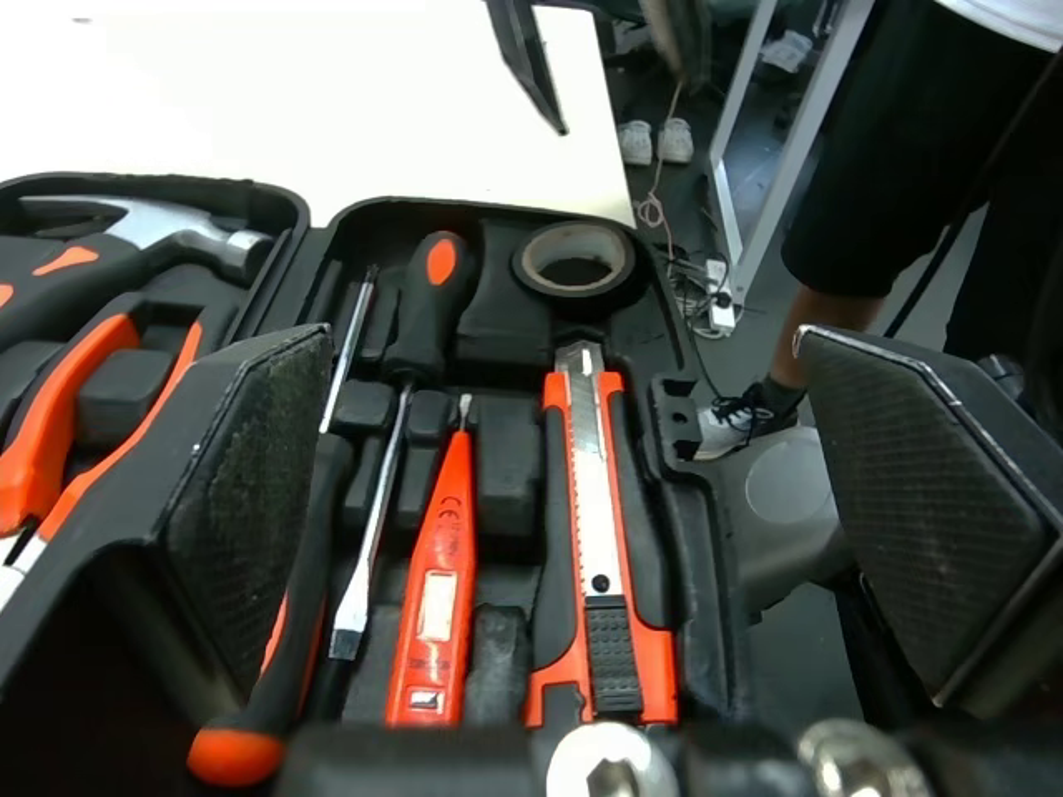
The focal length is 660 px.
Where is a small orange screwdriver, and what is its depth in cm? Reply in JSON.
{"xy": [426, 689], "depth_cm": 15.5}
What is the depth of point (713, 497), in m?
0.19
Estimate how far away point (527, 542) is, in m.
0.19
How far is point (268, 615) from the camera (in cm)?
7.4
